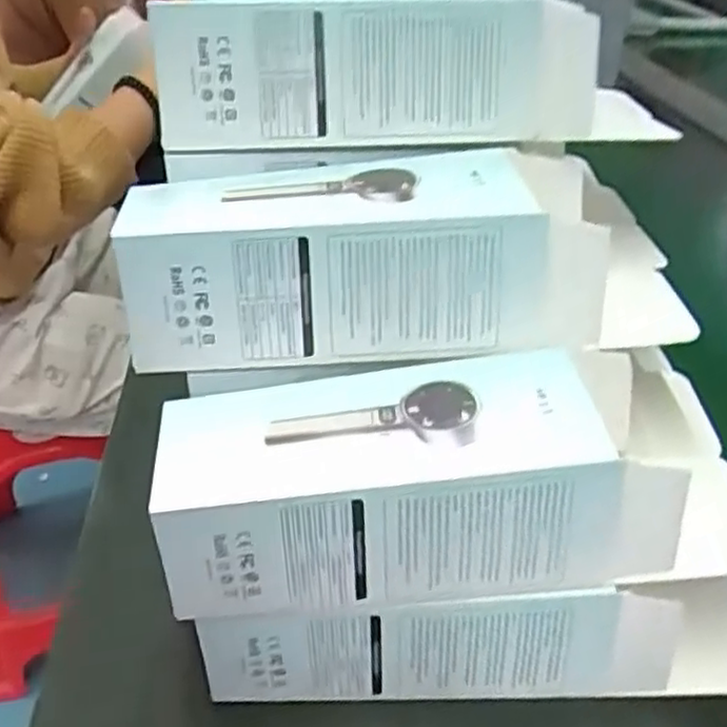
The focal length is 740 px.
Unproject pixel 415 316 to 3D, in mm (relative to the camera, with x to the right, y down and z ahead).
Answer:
(21, -19, 295)

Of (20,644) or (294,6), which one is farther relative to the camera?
(20,644)

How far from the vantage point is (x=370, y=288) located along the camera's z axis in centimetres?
28.9

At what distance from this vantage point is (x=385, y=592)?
275mm

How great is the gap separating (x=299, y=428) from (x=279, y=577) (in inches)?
2.11

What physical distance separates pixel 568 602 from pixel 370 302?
0.138 meters

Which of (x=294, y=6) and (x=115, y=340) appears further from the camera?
(x=115, y=340)

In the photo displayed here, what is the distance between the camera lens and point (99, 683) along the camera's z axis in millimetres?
334

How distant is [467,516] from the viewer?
26.2 cm

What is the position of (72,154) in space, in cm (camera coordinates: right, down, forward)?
(-26.1, -18.8, 66.6)

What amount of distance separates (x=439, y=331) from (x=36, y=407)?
664 millimetres

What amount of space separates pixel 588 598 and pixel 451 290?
130 mm

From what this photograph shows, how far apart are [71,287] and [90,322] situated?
11.0cm

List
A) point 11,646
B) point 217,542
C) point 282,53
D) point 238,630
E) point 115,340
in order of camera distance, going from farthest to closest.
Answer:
point 11,646 > point 115,340 > point 282,53 > point 238,630 > point 217,542

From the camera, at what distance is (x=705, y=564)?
28.6cm

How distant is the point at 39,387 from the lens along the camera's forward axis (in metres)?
0.823

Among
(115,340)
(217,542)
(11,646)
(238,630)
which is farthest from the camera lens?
(11,646)

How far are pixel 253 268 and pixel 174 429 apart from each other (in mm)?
66

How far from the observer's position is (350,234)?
27.7cm

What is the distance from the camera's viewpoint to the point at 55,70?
97.0 cm

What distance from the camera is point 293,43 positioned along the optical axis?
1.044 ft

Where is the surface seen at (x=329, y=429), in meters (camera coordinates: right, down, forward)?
(-0.013, 0.024, 0.271)

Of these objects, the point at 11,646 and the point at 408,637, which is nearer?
the point at 408,637
